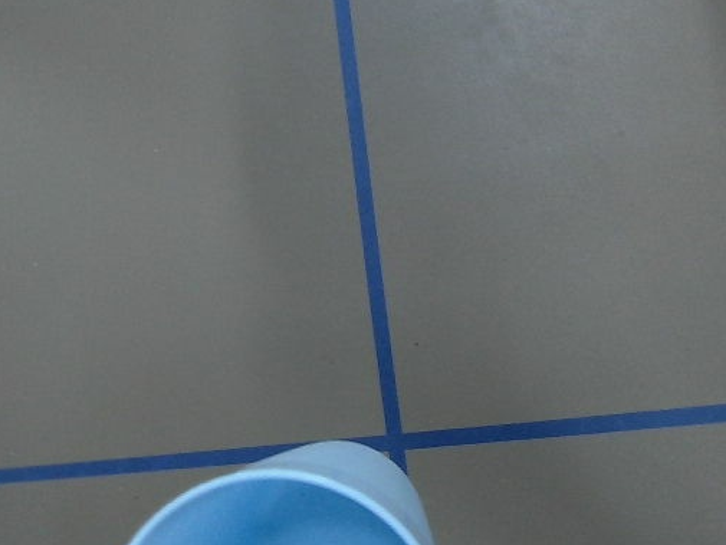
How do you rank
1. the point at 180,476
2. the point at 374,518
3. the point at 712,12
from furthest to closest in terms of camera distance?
the point at 180,476, the point at 712,12, the point at 374,518

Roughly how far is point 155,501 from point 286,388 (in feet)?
0.379

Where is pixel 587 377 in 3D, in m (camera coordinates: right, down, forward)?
(0.130, 0.061, 0.383)

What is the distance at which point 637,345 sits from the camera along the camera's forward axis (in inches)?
14.87

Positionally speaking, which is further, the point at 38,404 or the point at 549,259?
the point at 38,404

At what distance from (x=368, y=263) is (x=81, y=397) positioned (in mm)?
213

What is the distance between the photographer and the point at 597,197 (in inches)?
15.08

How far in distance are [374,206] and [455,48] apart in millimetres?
108

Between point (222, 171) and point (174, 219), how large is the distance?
0.146ft

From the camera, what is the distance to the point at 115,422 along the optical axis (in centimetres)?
44.3

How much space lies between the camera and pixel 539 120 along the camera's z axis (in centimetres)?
39.0

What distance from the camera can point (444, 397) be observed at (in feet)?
1.312

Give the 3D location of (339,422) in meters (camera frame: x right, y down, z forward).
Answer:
(-0.014, 0.092, 0.413)

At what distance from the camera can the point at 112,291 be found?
1.460 ft

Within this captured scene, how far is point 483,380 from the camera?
1.297 feet

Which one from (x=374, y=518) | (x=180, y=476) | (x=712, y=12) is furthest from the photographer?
(x=180, y=476)

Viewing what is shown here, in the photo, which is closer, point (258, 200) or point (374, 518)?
point (374, 518)

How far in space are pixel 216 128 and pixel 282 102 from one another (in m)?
0.047

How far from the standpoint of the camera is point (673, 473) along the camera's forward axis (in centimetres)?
37.3

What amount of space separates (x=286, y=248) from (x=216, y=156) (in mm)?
77

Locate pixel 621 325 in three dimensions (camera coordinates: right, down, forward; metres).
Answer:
(0.150, 0.031, 0.380)

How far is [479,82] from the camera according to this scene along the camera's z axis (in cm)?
39.8

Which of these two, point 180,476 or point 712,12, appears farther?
point 180,476
